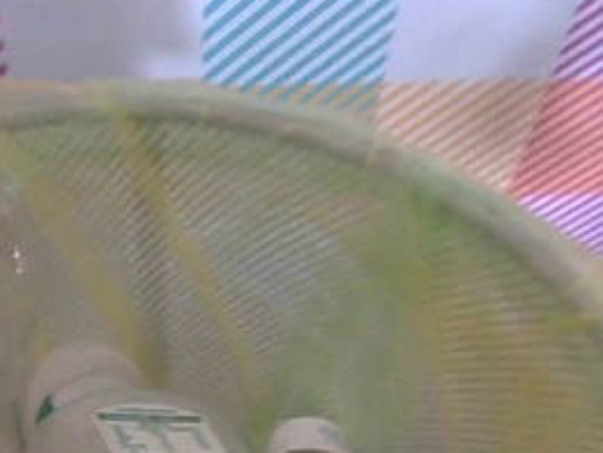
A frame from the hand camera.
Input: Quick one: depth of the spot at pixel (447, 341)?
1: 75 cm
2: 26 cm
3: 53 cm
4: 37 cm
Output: 2
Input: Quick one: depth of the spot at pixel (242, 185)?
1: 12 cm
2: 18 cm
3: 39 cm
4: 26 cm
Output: 4
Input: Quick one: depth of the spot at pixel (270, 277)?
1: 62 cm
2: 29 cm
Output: 2
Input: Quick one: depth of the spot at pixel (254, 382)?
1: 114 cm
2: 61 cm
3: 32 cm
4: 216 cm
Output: 3
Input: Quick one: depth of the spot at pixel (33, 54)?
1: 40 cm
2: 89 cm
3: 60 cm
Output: 1
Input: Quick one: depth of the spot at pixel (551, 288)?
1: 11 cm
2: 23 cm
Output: 2
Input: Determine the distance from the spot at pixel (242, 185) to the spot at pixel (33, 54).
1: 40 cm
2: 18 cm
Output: 2
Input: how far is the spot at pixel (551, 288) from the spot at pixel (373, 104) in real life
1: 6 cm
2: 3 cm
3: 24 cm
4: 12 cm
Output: 3
